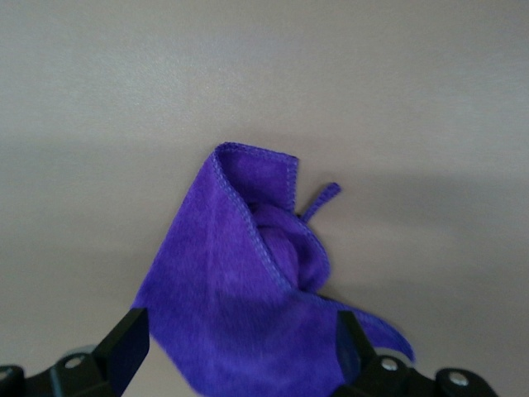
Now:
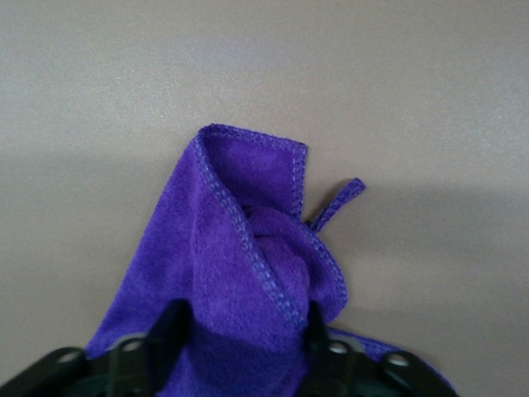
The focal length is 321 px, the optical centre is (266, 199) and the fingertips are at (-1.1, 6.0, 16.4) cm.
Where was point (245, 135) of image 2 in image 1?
[251, 150]
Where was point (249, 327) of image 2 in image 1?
[253, 290]
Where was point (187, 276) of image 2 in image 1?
[203, 255]
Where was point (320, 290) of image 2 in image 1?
[310, 264]
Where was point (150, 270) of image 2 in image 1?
[174, 249]
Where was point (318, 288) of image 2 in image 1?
[309, 263]
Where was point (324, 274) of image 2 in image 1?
[312, 252]
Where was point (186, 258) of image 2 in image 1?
[203, 241]
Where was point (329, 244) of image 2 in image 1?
[315, 230]
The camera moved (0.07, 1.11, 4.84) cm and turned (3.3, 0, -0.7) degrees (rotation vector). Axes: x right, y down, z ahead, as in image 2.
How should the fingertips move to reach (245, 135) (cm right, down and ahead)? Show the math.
Same point in image 1: (251, 150)
Lens distortion: small
Corrected for the turn = (251, 150) rotated by (-3.3, 0, 0.7) degrees = (252, 169)
Disparity in y = 169 - 135 = 34 px
Pixels from centre = 169 - 199 = -30 px
Depth = (focal length * move down - pixels from centre * move ahead) / disparity = (321 * 1.11 - (-30) * 4.84) / 34 = (356.31 - (-145.2)) / 34 = 501.51 / 34 = 14.8 cm
Right of the camera = (x - centre x) * depth / focal length = (245 - 266) * 14.8 / 321 = -1.0 cm
Down from the camera = (y - centre y) * depth / focal length = (135 - 199) * 14.8 / 321 = -3.0 cm
Offset = (right, down, depth) - fingertips = (-1.0, -3.0, 14.8) - (-1.1, 6.0, 16.4) = (0.1, -9.0, -1.6) cm
Between the fingers? no
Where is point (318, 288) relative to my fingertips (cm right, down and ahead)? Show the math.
Same point in image 1: (309, 263)
Lens distortion: small, but the point shifts too little to triangulate reliably
Depth ≈ 14.5 cm
Right of the camera = (x - centre x) * depth / focal length = (318 - 266) * 14.5 / 321 = 2.3 cm
Down from the camera = (y - centre y) * depth / focal length = (288 - 199) * 14.5 / 321 = 4.0 cm
Offset = (right, down, depth) - fingertips = (2.3, 4.0, 14.5) - (-1.1, 6.0, 16.4) = (3.4, -2.0, -1.9) cm
Between the fingers? no
